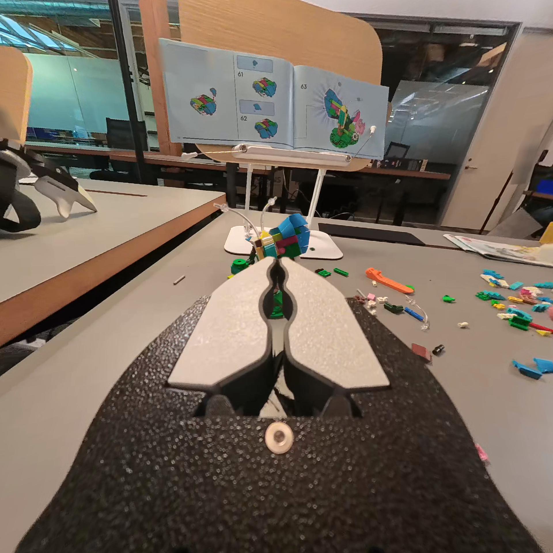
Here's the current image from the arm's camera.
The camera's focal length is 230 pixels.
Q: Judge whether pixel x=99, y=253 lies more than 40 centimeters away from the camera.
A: No.
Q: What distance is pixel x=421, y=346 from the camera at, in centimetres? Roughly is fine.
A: About 23 centimeters.
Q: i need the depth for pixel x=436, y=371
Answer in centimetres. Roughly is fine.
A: I'd estimate 22 centimeters.
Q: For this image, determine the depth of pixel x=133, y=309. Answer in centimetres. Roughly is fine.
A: The depth is 26 centimeters.
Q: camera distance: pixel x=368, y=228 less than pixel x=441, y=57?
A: Yes.
